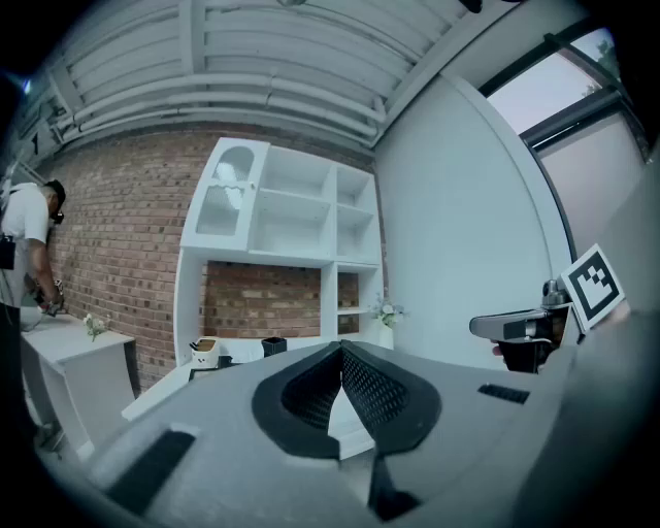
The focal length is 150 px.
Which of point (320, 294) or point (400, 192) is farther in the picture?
point (400, 192)

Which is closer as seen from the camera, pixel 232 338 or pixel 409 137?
pixel 232 338

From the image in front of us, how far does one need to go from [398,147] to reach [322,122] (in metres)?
0.72

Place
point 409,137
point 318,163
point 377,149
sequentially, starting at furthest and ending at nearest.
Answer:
1. point 377,149
2. point 409,137
3. point 318,163

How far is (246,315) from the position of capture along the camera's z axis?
2.655 ft

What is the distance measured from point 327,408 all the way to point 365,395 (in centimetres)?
3.2

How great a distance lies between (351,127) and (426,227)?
1.05m

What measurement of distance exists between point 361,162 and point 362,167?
0.236 feet

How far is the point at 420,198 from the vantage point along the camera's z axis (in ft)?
3.16

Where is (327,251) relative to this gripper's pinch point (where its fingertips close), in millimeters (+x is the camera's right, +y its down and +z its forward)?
(-42, -122, 698)

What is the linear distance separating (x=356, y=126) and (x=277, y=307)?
5.052 ft

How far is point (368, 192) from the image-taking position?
1.00 m

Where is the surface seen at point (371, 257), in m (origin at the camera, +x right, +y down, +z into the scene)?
(0.226, -0.041, 0.916)

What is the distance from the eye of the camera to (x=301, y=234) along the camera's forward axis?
3.151ft

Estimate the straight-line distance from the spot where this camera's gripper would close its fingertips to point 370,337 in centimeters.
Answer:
87.1

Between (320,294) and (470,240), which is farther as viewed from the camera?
(320,294)

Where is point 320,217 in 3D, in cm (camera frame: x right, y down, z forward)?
(-8.6, -29.3, 94.2)

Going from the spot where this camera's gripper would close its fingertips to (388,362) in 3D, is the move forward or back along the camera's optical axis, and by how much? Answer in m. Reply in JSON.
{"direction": "back", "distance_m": 0.035}

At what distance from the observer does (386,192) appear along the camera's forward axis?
1302 mm

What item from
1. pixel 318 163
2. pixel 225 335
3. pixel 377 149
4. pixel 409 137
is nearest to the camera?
pixel 225 335

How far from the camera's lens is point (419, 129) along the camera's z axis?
0.90m

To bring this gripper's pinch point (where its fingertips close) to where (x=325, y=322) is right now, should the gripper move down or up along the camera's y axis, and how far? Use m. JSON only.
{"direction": "down", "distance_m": 0.262}

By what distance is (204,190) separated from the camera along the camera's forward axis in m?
0.55

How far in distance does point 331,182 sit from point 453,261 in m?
0.84

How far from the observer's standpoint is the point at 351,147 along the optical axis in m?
1.36

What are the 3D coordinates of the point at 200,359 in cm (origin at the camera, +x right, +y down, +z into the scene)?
(-53.2, 38.1, 45.0)

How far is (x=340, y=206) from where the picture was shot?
837 millimetres
